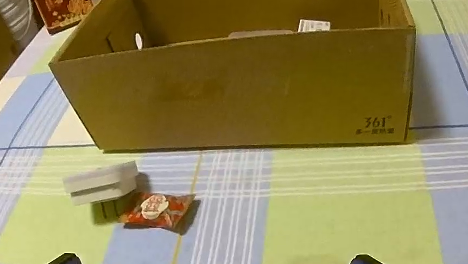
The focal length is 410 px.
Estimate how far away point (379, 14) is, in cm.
46.9
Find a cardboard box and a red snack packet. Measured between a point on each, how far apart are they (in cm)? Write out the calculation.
Cardboard box: at (196, 86), depth ≈ 35.2 cm
Red snack packet: at (151, 209), depth ≈ 36.1 cm
Difference in the image plane ≈ 11.6 cm
Depth difference = 36.1 − 35.2 = 0.9 cm
Distance = √(difference in the image plane² + depth difference²) = √(11.6² + 0.9²) = 11.6 cm
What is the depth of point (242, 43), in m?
0.308
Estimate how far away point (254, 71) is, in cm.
32.8
